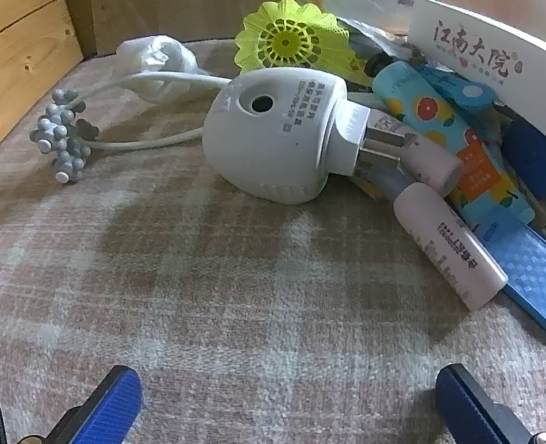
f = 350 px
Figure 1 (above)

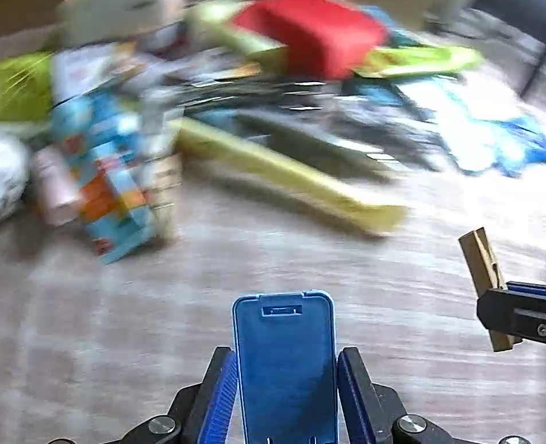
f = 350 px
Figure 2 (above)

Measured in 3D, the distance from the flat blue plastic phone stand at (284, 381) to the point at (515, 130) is 29.9 centimeters.
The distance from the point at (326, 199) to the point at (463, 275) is 9.7 centimeters.
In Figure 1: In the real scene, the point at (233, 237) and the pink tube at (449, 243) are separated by 8.3 centimeters, point to point.
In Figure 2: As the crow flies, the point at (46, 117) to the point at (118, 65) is 5.5 centimeters.
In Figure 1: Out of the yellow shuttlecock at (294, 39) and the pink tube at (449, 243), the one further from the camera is the yellow shuttlecock.
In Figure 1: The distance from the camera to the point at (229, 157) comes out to 13.0 centimeters.
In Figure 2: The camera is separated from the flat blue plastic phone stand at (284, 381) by 10.6 centimeters.
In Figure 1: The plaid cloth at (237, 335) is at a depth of 11.3 centimeters.
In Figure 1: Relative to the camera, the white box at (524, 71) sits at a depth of 11.1 centimeters.
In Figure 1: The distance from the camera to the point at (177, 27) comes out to 31.4 centimeters.
